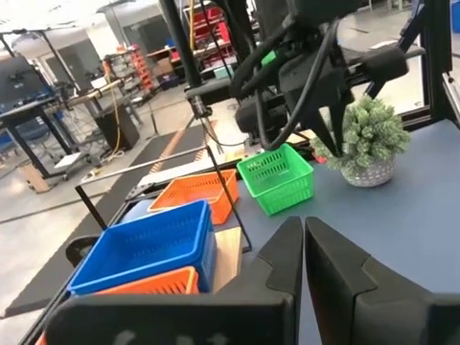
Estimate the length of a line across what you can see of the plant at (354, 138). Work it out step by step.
Real size ~ 13.7 cm
Edges: (318, 156), (398, 117)
Size in the image = sqrt((398 - 318)**2 + (156 - 117)**2) = 89 px
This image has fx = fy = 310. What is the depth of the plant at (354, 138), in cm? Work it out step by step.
Distance from the camera = focal length * real size / size in the image = 310 * 13.7 / 89 = 47.7 cm
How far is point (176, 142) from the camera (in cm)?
376.3
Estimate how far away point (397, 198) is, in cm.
47.5
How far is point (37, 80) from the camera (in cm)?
352.8
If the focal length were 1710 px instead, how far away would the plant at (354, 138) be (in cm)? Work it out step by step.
Distance from the camera = focal length * real size / size in the image = 1710 * 13.7 / 89 = 263.2 cm
